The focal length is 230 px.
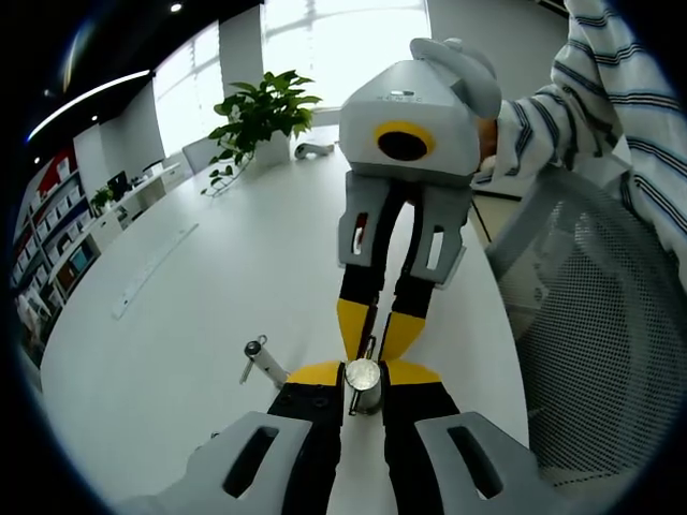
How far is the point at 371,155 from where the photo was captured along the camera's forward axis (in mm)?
109

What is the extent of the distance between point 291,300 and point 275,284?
0.038m

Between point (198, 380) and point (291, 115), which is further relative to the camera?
point (291, 115)

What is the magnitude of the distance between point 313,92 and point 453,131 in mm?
2539

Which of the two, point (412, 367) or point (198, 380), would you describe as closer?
point (412, 367)

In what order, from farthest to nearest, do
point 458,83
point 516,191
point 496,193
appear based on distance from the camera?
point 496,193, point 516,191, point 458,83

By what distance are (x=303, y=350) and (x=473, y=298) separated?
188mm

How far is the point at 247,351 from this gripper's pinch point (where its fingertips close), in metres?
0.077

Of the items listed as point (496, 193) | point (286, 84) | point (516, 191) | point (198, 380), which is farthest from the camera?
point (496, 193)

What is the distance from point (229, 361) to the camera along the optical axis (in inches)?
7.33

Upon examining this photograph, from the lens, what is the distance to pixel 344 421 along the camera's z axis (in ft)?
0.476

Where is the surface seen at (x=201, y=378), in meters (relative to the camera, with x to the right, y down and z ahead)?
(-0.160, 0.119, 0.168)

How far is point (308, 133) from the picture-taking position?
130.8cm

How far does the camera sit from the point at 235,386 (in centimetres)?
16.5

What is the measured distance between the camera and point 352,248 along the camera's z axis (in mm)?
145

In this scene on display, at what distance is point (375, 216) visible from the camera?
0.139 m

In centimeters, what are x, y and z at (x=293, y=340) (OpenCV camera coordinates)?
(-6.3, 7.7, 20.6)

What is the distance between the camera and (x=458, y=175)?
10.7 cm

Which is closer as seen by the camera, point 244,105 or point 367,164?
point 367,164

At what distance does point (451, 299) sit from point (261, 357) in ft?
0.637

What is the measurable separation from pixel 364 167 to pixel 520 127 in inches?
6.17

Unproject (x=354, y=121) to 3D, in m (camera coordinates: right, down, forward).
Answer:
(-0.001, -0.062, 0.087)

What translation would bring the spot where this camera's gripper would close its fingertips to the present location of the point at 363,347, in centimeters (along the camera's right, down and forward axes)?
(0.0, -0.3, 2.4)

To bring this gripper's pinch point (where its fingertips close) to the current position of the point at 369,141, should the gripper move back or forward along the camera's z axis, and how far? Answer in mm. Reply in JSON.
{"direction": "back", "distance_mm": 19}

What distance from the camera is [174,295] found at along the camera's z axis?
10.20 inches

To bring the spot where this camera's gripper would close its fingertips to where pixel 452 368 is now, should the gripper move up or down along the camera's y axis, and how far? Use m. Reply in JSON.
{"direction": "down", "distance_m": 0.035}

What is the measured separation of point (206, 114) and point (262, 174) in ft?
9.675
